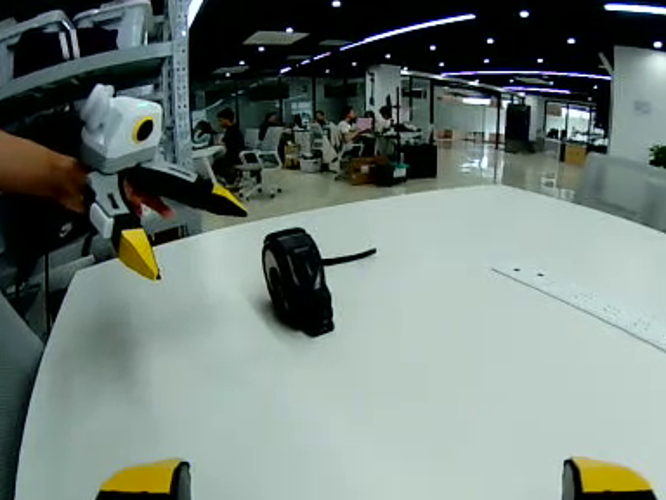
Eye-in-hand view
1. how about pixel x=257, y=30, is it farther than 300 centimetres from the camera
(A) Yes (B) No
A
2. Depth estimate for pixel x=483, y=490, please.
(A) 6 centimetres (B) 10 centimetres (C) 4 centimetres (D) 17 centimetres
D
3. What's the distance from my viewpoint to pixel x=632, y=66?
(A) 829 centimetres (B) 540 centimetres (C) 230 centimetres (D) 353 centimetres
D
